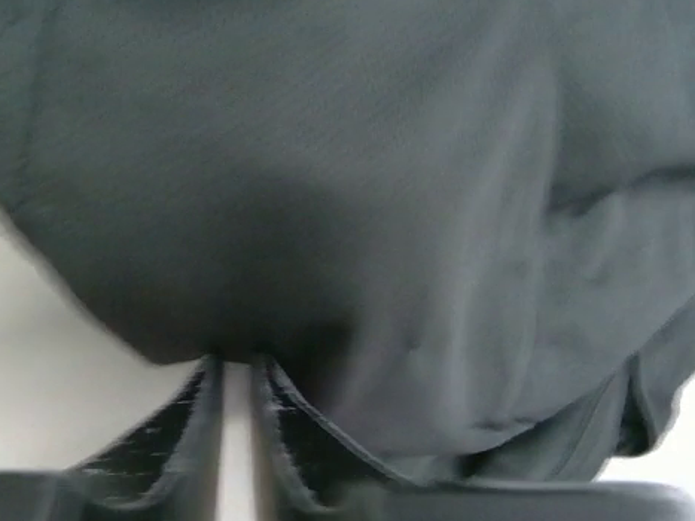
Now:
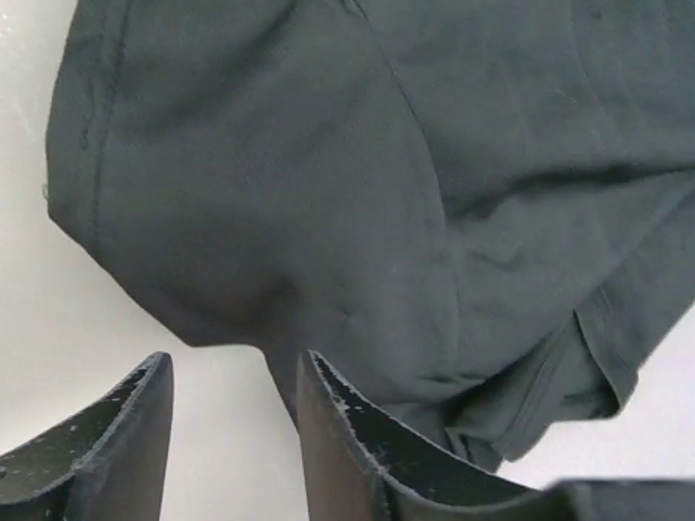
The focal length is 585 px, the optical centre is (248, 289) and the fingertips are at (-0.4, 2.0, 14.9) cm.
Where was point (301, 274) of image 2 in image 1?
[363, 280]
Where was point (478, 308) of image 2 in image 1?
[553, 336]
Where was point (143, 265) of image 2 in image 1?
[108, 252]
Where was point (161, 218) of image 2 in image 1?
[150, 171]
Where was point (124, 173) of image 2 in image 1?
[91, 82]
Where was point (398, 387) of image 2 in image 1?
[442, 440]
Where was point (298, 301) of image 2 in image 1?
[348, 320]
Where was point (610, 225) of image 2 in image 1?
out of view
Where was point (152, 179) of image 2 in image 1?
[141, 99]
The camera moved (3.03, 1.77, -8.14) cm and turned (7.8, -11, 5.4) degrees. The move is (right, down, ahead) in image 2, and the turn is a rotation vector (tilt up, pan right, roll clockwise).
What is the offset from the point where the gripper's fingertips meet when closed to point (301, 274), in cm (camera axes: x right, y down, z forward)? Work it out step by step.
Match in image 1: (363, 280)
Lens distortion: small
With the camera's turn undone = (363, 280) rotated by (-7.8, 11, -5.4) degrees = (489, 345)
Parallax in x = 489 - 301 = 188 px
Pixels from centre = 489 - 248 = 241 px
Depth = (focal length · move right - pixels from centre · move ahead) / parallax = (585 · 3.03 - 241 · (-8.14)) / 188 = (1772.55 - (-1961.74)) / 188 = 3734.29 / 188 = 19.9 cm
Right of the camera = (x - centre x) · depth / focal length = (301 - 248) · 19.9 / 585 = 1.8 cm
Down from the camera = (y - centre y) · depth / focal length = (274 - 289) · 19.9 / 585 = -0.5 cm
Offset = (right, down, depth) - fingertips = (1.8, -0.5, 19.9) - (-0.4, 2.0, 14.9) = (2.2, -2.5, 5.0) cm
Would the fingertips close on that exact spot? no
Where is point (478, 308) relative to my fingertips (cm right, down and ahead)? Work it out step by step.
Match in image 1: (553, 336)
Lens distortion: small
With the camera's turn undone = (553, 336) rotated by (-7.8, 11, -5.4) degrees = (730, 390)
Parallax in x = 730 - 478 = 252 px
Pixels from centre = 730 - 248 = 482 px
Depth = (focal length · move right - pixels from centre · move ahead) / parallax = (585 · 3.03 - 482 · (-8.14)) / 252 = (1772.55 - (-3923.48)) / 252 = 5696.03 / 252 = 22.6 cm
Right of the camera = (x - centre x) · depth / focal length = (478 - 248) · 22.6 / 585 = 8.9 cm
Down from the camera = (y - centre y) · depth / focal length = (308 - 289) · 22.6 / 585 = 0.7 cm
Offset = (right, down, depth) - fingertips = (8.9, 0.7, 22.6) - (-0.4, 2.0, 14.9) = (9.3, -1.3, 7.7) cm
Would the fingertips close on that exact spot? no
